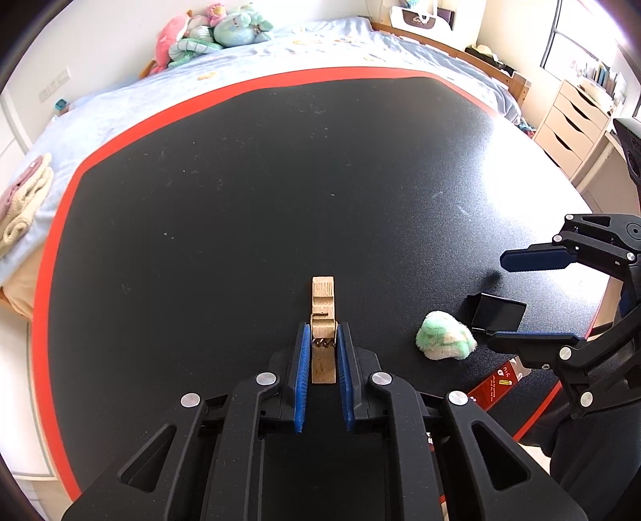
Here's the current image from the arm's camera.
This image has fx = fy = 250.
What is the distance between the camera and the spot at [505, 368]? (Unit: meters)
0.102m.
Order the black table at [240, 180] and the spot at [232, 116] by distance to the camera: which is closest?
The black table at [240, 180].
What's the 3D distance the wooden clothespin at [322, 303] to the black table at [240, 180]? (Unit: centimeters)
12.0cm.
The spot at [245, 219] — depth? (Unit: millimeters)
161mm.
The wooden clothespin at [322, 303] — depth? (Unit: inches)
5.2in.
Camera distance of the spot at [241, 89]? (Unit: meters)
0.278m.
